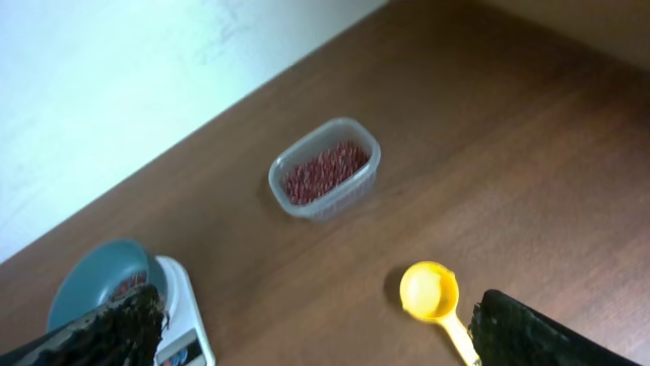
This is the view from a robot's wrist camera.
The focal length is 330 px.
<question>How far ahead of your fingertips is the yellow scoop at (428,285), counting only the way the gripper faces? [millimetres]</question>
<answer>The axial distance from the jaws to the yellow scoop at (428,285) is 231mm.</answer>
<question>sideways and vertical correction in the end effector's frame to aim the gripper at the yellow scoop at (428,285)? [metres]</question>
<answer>The sideways and vertical offset from the gripper's axis to the yellow scoop at (428,285) is 0.123m right and 0.199m down.</answer>
